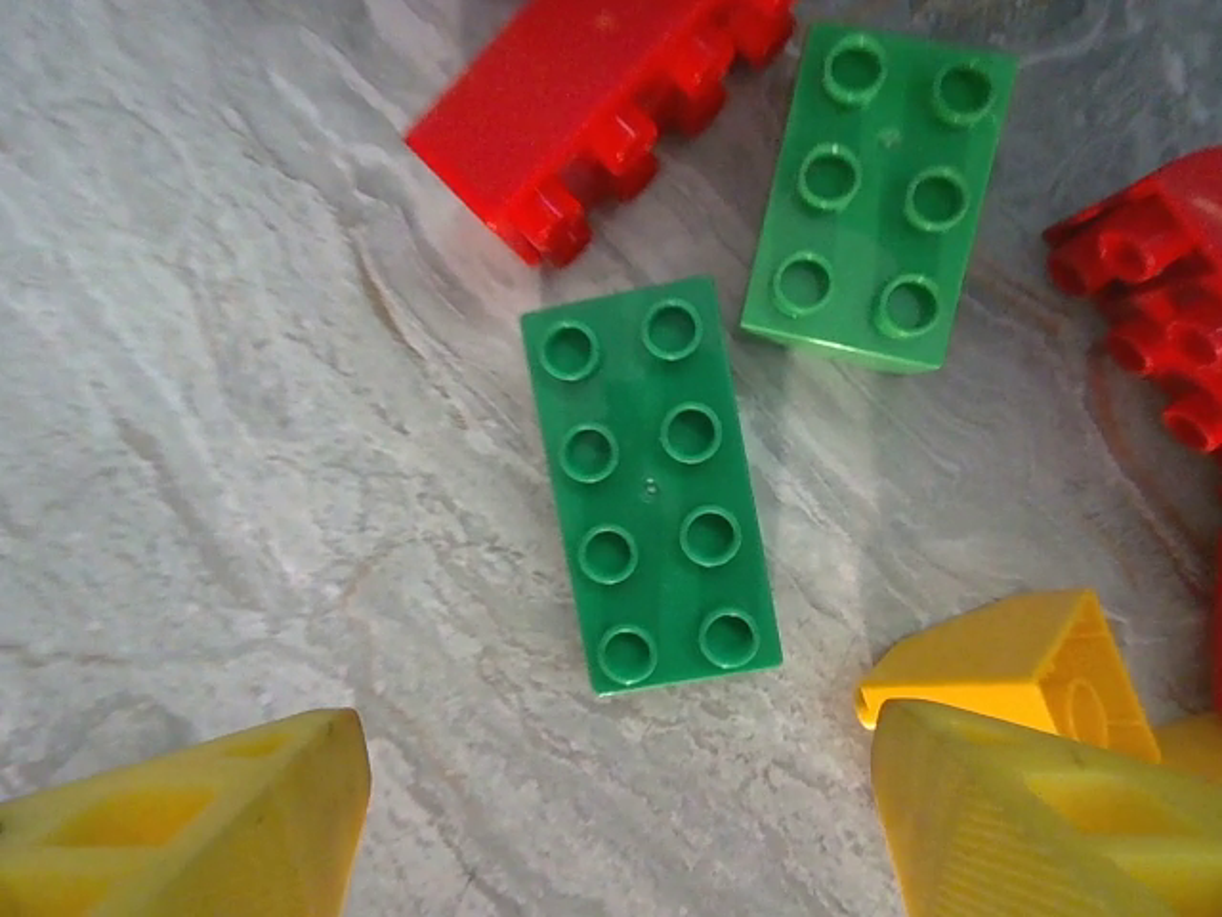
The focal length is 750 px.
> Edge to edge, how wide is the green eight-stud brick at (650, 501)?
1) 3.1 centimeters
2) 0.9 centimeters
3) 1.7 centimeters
1
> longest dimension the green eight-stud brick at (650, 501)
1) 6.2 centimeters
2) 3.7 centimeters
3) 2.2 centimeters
1
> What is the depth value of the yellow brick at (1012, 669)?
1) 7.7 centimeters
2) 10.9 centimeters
2
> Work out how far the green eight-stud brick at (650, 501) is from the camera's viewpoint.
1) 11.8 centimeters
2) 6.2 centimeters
1
